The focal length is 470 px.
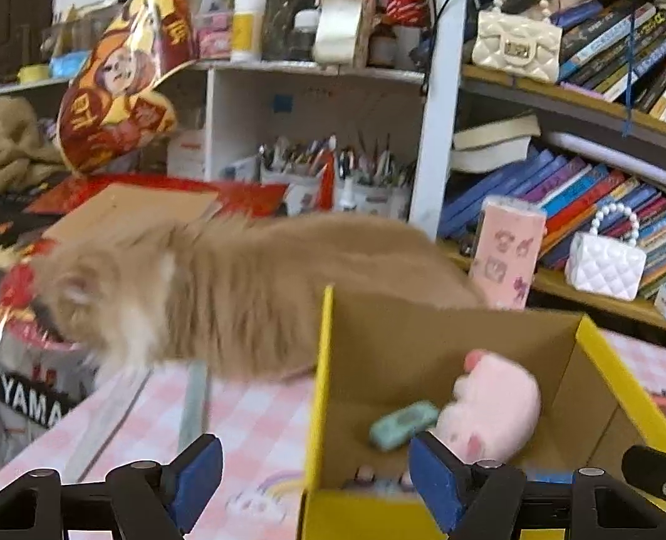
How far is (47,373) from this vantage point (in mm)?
479

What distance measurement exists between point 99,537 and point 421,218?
0.581 metres

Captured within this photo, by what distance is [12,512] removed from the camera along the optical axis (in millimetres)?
67

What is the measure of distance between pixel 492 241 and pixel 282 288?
26.5 centimetres

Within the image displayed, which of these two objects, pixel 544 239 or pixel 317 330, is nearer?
pixel 317 330

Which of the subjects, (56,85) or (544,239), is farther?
(56,85)

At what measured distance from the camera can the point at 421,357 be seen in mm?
395

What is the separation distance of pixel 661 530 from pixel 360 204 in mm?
811

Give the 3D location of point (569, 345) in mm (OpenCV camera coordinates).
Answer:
(217, 63, 387)

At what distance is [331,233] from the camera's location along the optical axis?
516mm

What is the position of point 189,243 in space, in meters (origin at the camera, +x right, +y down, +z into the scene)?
(-0.147, -0.030, 0.467)

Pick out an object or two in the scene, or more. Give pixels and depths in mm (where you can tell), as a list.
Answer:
- tan long-haired cat (222, 286): 452 mm
- mint-green toy car (403, 424)

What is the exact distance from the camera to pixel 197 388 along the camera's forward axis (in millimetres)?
412

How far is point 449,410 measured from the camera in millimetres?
347

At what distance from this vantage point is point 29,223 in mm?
717

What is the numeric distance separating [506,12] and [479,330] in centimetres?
48.3

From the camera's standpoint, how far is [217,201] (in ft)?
2.352

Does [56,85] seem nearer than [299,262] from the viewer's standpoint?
No
